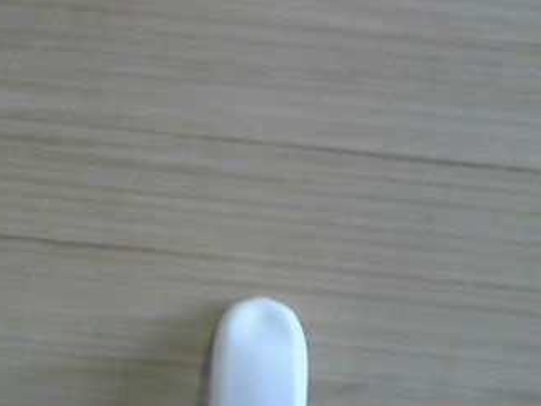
What's the depth to the spot at pixel (480,383)?
[A] 9.5 centimeters
[B] 3.6 centimeters
[C] 15.5 centimeters
[D] 5.9 centimeters
=> C
what depth is the spot at pixel (533,67) at
[A] 7.2 centimeters
[B] 28.8 centimeters
[C] 14.4 centimeters
=> C
Distance of the spot at pixel (368,194) from the lens?
[A] 8.2 centimeters
[B] 14.5 centimeters
=> B
